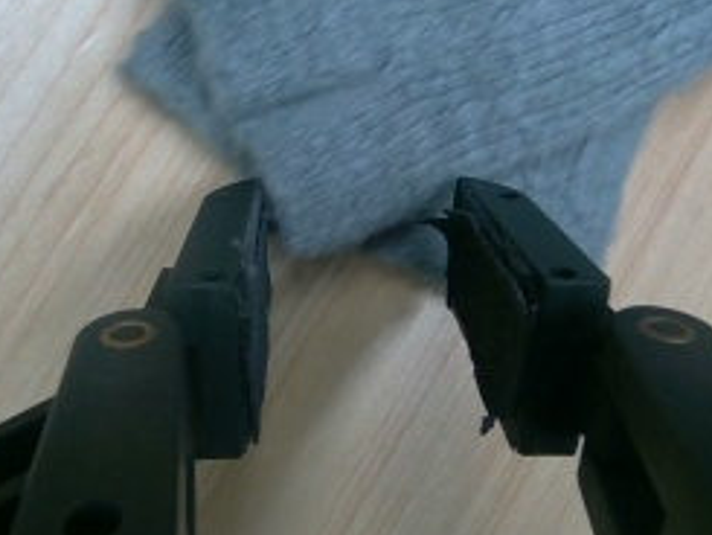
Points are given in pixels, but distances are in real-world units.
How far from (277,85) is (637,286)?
0.09m

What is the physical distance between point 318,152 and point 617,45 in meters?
0.06

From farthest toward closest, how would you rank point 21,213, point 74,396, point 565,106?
point 565,106 > point 21,213 > point 74,396

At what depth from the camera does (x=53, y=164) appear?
99mm

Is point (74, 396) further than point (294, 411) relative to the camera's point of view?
No

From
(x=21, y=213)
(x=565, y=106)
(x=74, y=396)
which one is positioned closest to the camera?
(x=74, y=396)

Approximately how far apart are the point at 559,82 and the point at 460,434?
6.9 centimetres

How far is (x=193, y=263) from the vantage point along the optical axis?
7.4 cm

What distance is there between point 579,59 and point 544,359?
0.07 metres

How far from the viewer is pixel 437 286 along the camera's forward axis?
0.394 ft

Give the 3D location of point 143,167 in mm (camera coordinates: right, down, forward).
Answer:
(-35, -17, 103)

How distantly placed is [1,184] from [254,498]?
0.07 meters

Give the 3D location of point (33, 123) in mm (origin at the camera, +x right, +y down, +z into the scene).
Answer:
(-52, -23, 97)

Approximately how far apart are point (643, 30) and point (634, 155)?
0.02m

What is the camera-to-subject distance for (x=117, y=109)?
101mm

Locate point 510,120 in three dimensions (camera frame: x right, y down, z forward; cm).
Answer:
(2.8, -2.7, 11.5)

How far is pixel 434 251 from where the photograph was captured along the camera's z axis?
0.12 m

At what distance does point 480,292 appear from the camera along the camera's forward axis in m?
0.09

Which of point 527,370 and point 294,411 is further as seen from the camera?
point 294,411

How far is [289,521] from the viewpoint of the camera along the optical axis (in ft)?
0.37

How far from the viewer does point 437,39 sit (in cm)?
11.1

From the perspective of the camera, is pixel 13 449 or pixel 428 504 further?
pixel 428 504

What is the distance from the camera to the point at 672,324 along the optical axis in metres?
0.08
